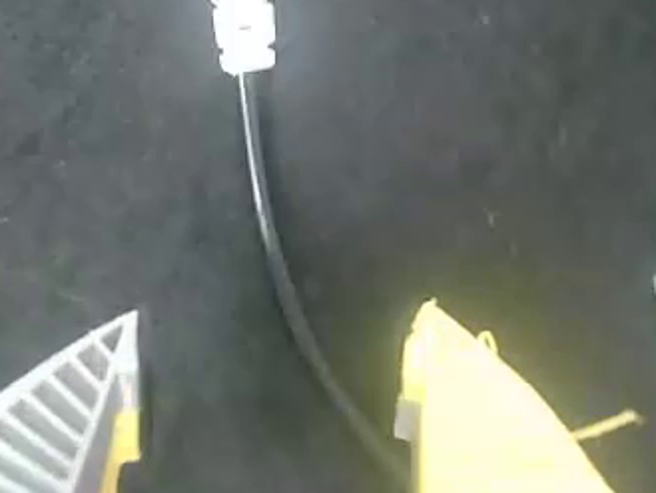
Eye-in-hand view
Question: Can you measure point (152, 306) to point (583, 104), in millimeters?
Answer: 76 mm.

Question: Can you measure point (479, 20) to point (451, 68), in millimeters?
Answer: 8 mm.

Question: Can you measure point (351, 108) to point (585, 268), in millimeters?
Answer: 46 mm.

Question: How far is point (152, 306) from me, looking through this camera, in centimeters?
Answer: 15 cm.

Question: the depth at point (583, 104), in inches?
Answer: 6 in.

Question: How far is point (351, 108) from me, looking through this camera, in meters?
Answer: 0.14 m.

